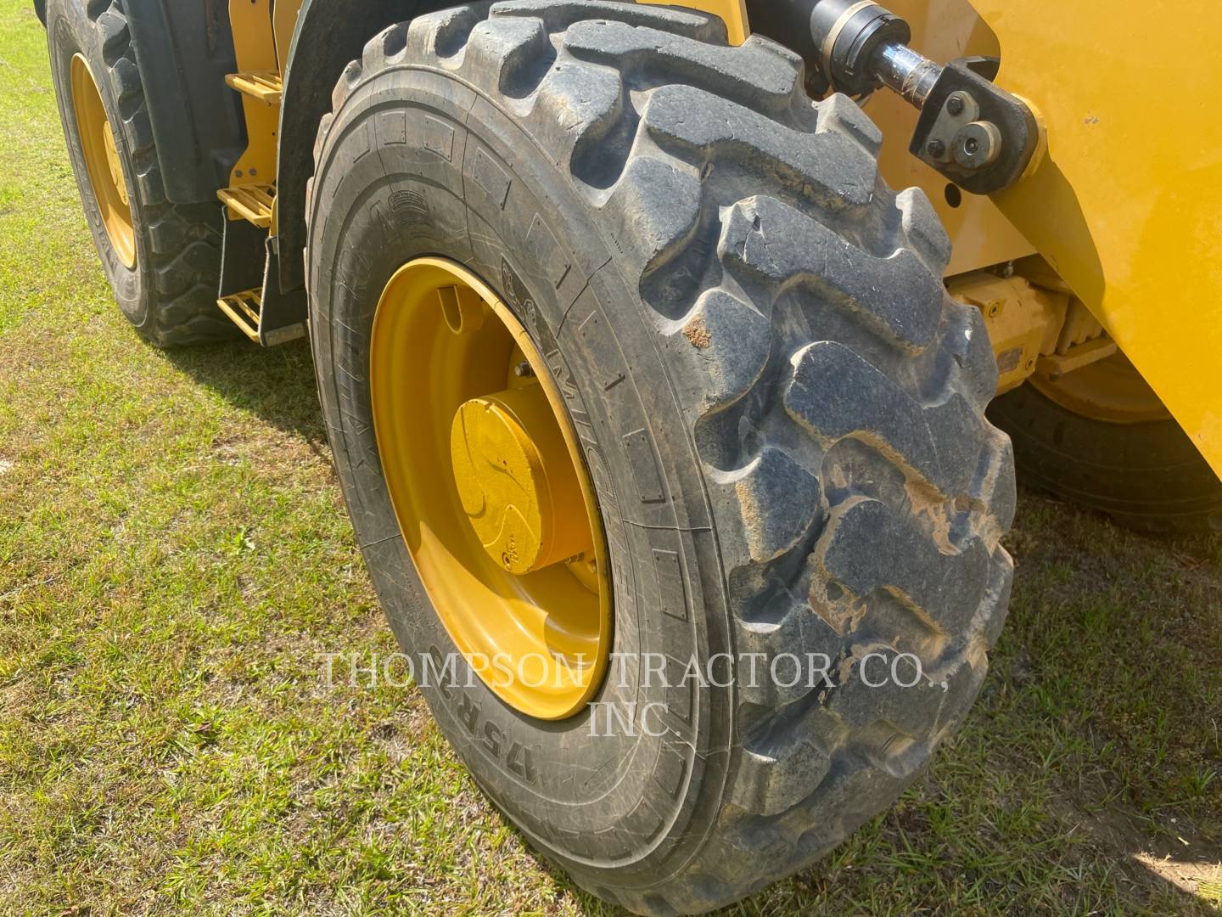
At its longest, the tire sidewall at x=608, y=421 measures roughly 3.9 ft.
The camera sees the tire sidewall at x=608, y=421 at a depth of 5.9 ft.
